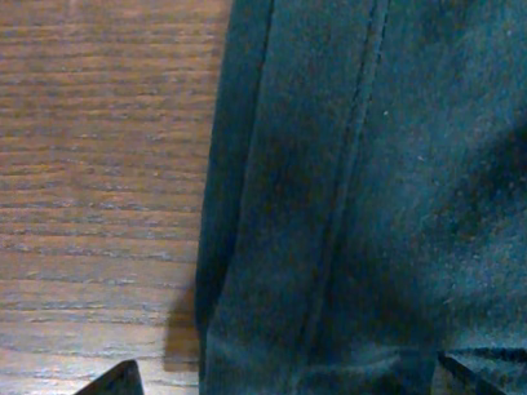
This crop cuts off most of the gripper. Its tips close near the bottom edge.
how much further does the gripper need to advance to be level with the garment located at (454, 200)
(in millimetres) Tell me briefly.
17 millimeters forward.
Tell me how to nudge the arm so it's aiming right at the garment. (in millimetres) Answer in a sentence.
Go 38 millimeters to the right and 37 millimeters up.
